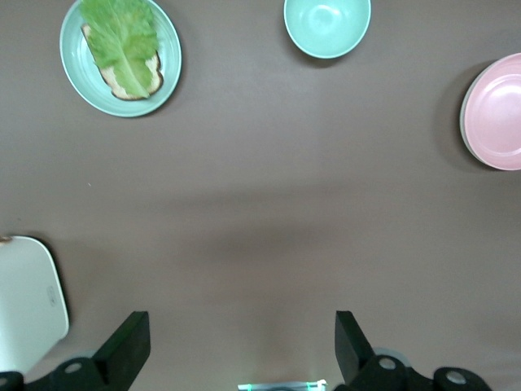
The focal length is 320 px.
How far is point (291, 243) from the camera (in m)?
0.622
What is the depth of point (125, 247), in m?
0.622
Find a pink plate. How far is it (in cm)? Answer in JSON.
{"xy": [491, 122], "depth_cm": 56.1}
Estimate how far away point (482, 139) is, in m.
0.567
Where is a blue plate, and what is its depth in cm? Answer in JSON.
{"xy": [326, 28], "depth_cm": 52.0}
